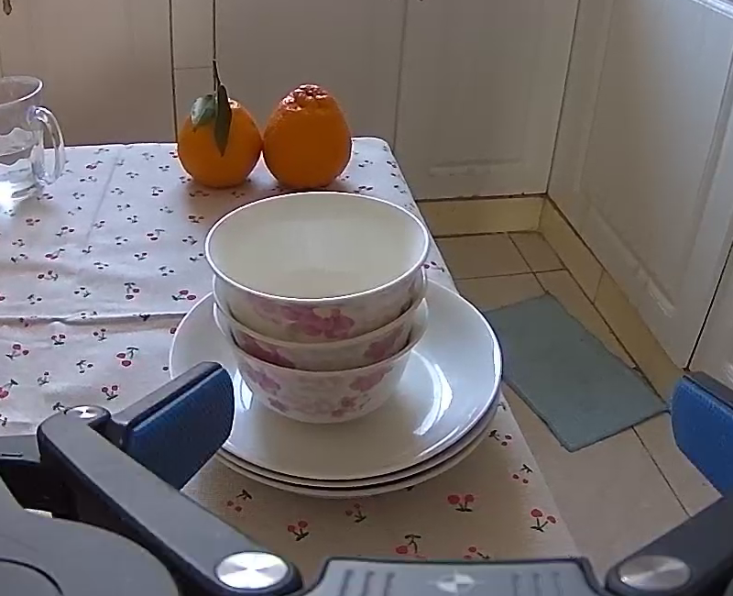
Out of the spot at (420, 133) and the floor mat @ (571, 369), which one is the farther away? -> spot at (420, 133)
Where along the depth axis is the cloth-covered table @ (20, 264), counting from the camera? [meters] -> 0.50
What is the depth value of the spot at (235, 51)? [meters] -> 1.26
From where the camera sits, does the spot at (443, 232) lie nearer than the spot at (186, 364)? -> Nope.
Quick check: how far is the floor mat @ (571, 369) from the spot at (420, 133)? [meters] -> 0.59
